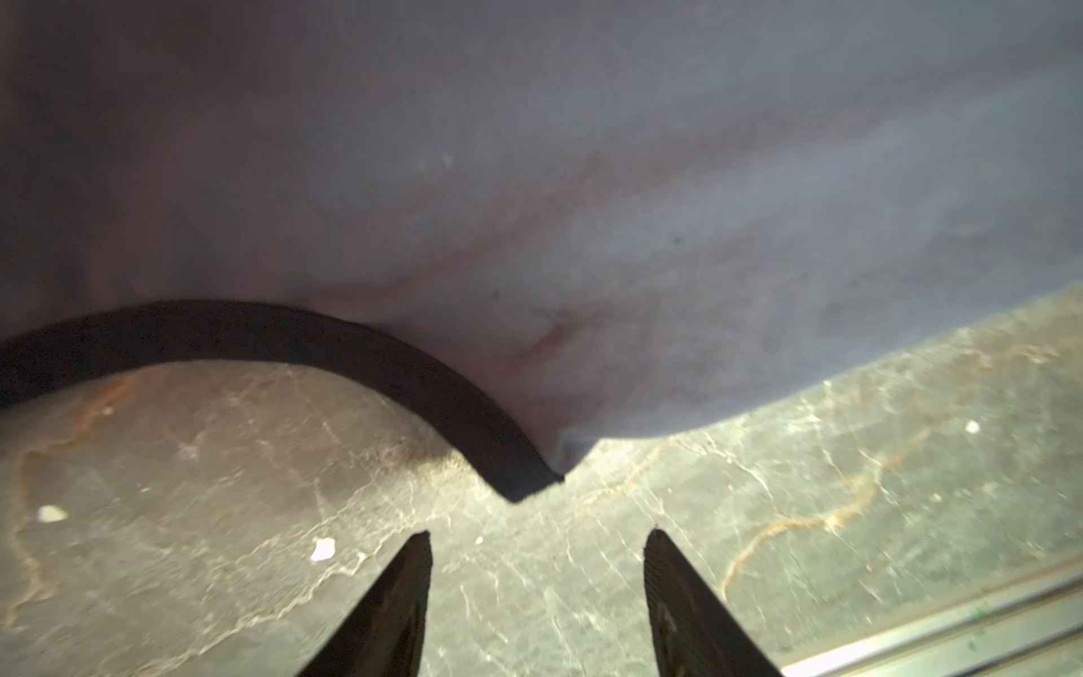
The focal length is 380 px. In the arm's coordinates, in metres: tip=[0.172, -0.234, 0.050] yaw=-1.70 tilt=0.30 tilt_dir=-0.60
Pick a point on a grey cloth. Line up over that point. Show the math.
Grey cloth: at (656, 207)
Going straight down, the gripper lands at: (524, 469)
Offset right in the picture ≈ 0.041 m
Offset up in the picture ≈ 0.081 m
Picture right, in the arm's axes = (cos(yaw), sin(yaw)) = (cos(-1.70), sin(-1.70)) = (-0.129, -0.992)
Picture up, in the arm's axes = (-sin(yaw), cos(yaw)) = (0.992, -0.129)
Move = offset right · picture right + offset up · picture up = 0.041 · (-0.129, -0.992) + 0.081 · (0.992, -0.129) = (0.075, -0.051) m
Target = tip + move = (0.172, -0.234) + (0.075, -0.051) = (0.247, -0.285) m
Length of the move = √(0.075² + (-0.051)²) = 0.091 m
Lined up before moving (within 0.02 m)? 0.091 ≥ 0.02, so no
